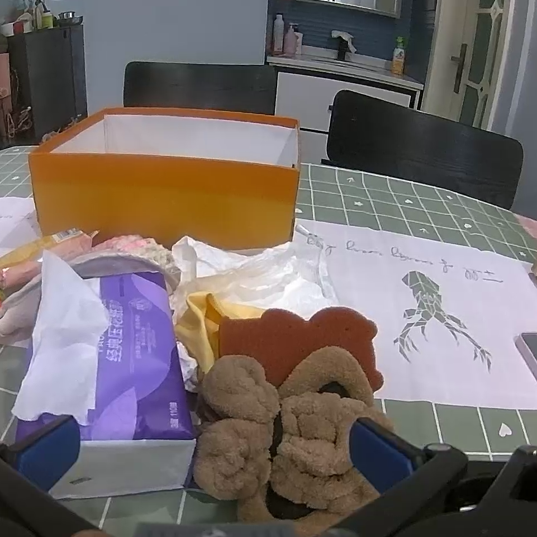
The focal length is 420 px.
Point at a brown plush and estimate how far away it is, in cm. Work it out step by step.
Location: (277, 338)
Opposite edges: (218, 343), (372, 349)
Apparent span = √((372 - 218)² + (349 - 343)²) = 154 px
True span ≈ 10.4 cm
Distance = focal length · true span / apparent span = 420 · 10.4 / 154 = 28.4 cm
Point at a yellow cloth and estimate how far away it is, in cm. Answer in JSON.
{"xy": [196, 328], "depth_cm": 31.1}
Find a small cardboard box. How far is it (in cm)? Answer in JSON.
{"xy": [165, 174], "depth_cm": 40.6}
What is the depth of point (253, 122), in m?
0.549
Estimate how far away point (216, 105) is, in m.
1.039
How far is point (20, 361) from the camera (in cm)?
34.0
